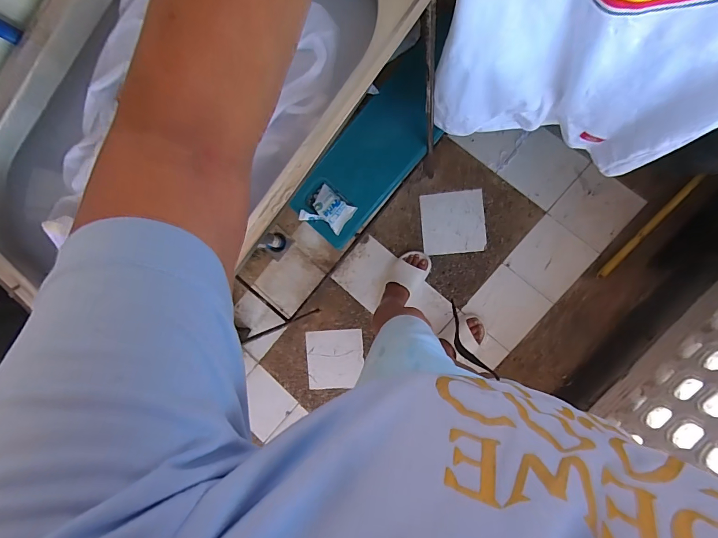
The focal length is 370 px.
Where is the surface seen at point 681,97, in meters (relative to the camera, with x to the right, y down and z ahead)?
(0.396, -0.212, 0.450)

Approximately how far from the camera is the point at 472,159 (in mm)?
1153

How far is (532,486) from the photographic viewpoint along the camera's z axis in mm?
157

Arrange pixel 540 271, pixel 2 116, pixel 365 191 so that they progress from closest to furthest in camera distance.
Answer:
pixel 2 116
pixel 365 191
pixel 540 271

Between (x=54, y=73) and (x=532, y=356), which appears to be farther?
(x=532, y=356)

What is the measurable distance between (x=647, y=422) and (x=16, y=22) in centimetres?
134.6

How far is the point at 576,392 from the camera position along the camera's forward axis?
1092 millimetres

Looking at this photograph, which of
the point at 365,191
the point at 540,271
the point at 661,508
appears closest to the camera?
the point at 661,508

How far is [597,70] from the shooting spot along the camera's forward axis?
466 millimetres

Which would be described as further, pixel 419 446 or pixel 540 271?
pixel 540 271

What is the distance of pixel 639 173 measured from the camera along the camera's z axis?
1.051 metres

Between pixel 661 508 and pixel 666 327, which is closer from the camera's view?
pixel 661 508

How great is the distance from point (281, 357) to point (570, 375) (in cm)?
94.3

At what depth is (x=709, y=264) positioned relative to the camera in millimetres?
970

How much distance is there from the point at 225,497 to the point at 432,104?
679mm

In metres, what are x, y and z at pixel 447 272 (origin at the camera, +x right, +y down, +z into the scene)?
(0.289, 0.011, 1.188)

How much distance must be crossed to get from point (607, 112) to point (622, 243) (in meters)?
0.670

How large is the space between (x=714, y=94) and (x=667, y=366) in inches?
30.22

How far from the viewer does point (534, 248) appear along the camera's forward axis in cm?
113.0

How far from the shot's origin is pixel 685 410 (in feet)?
2.600

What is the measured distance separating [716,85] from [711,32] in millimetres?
75

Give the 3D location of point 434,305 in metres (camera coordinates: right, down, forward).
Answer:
(0.243, 0.115, 1.177)

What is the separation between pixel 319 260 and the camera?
49.21 inches
